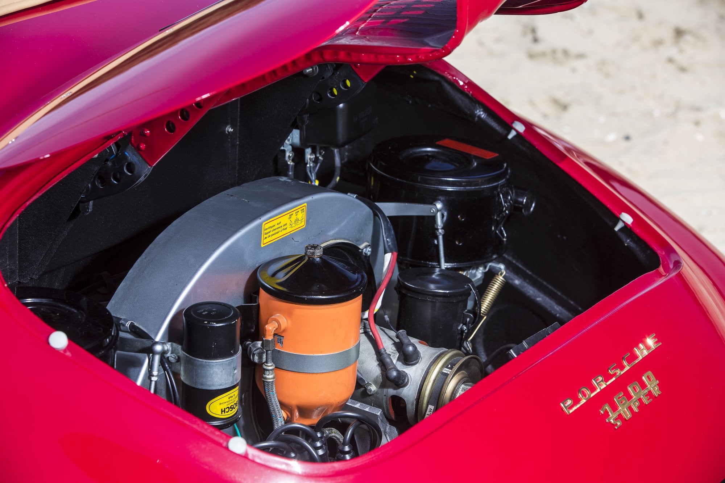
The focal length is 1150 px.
Let's figure out how wide the black cylindrical canister near <448, 186> is. No need to be exact. Spell it out.
Seventeen centimetres.
Any idea how wide the orange oil filter canister near <311, 330> is? No need to be exact. Spell it out.
Ten centimetres.
What is the true length of the orange oil filter canister near <311, 330>, not its size in pixels? No need to be exact. Spell it out.
Seventeen centimetres.
